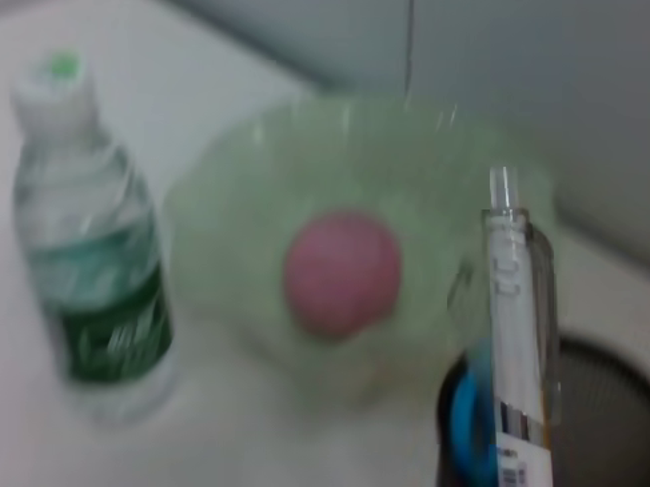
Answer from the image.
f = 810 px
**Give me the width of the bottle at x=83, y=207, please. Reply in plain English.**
Maybe 57 millimetres.

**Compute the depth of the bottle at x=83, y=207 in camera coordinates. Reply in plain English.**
343 millimetres from the camera.

